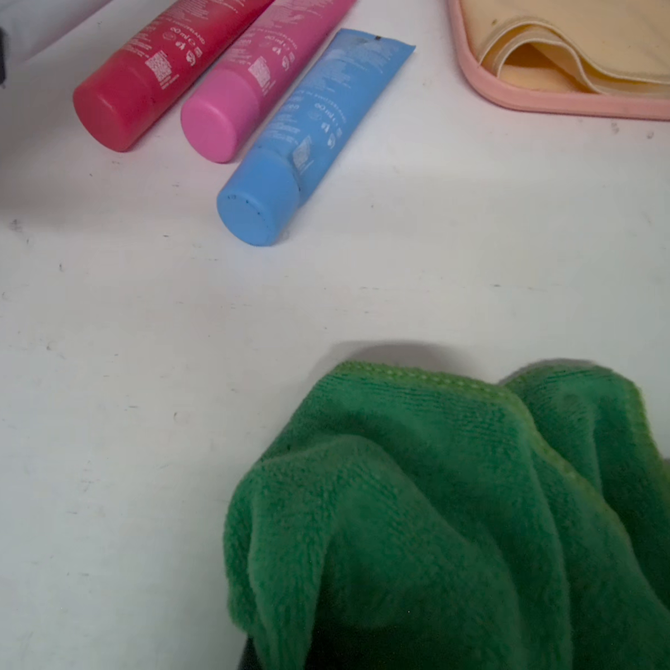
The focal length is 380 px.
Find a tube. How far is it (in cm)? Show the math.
Pixel: (274, 182)
Endpoints: (280, 109), (339, 151)
Span in pixels = sqrt((339 - 280)^2 + (151 - 109)^2) = 72 px
Physical span ≈ 3.0 cm
Distance = focal length * physical span / span in pixels = 380 * 3.0 / 72 = 15.8 cm
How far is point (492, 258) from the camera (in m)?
0.160
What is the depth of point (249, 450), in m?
0.129
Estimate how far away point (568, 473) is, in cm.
10.0
